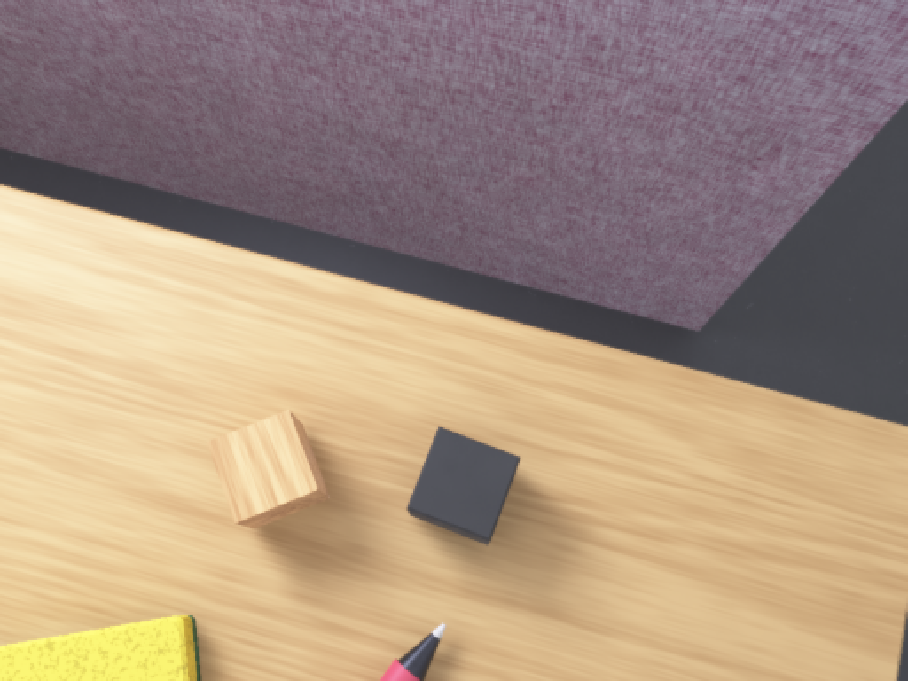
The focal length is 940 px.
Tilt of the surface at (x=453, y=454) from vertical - 90 deg
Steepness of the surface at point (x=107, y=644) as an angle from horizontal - 0 deg
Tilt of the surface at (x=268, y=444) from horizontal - 0 deg
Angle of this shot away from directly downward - 15 deg
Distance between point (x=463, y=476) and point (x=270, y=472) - 9.1 centimeters
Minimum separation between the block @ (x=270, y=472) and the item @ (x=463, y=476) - 4.2 centimeters
